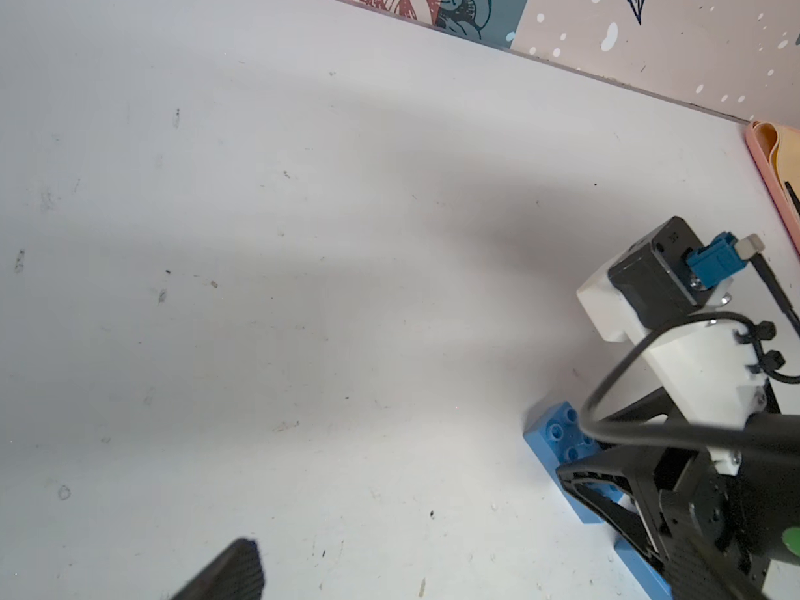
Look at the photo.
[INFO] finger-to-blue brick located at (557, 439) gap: 170 mm
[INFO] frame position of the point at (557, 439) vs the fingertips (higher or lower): higher
